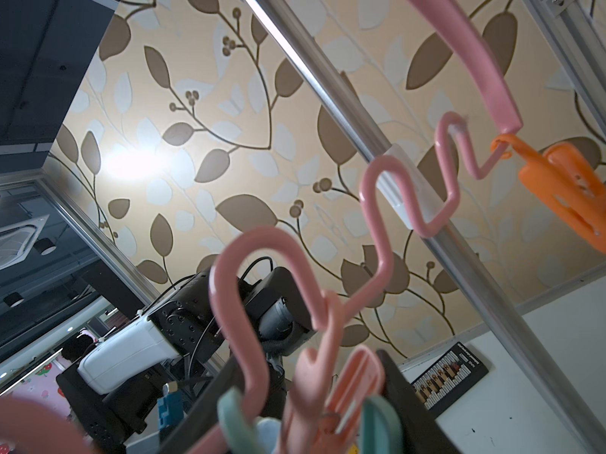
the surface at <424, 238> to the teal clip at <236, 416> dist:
15 centimeters
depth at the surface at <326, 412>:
9 centimeters
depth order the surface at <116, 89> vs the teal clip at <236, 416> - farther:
the surface at <116, 89>
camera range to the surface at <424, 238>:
17 centimeters
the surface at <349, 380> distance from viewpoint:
9 centimeters
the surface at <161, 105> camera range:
58 centimeters
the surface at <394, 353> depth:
65 centimeters
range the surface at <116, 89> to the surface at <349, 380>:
76 centimeters
